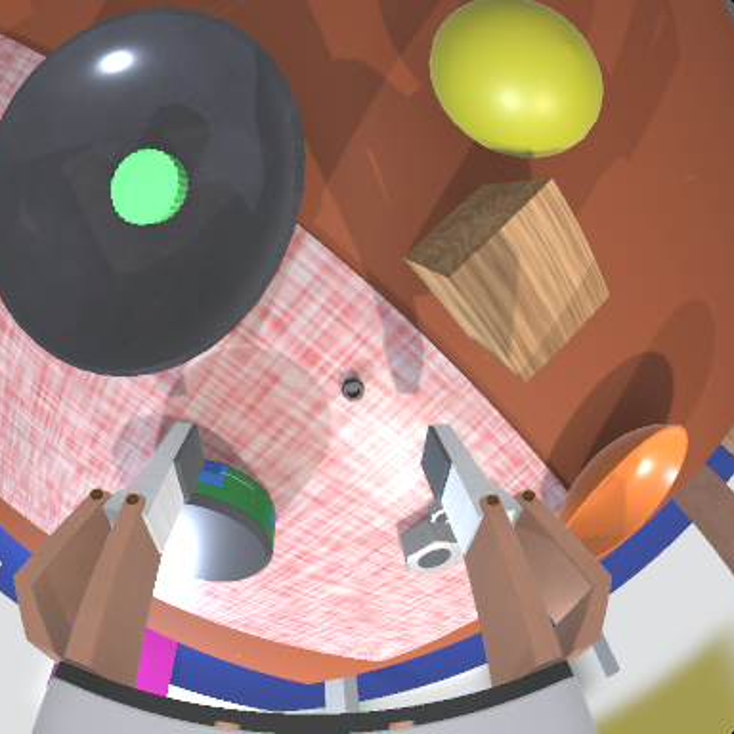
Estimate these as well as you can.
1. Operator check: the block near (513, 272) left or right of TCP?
right
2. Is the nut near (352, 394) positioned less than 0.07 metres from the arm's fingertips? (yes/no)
Yes
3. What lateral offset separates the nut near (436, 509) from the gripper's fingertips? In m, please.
0.078 to the right
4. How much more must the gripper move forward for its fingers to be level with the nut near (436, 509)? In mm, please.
23
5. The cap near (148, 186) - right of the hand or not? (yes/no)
No
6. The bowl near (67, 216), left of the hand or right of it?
left
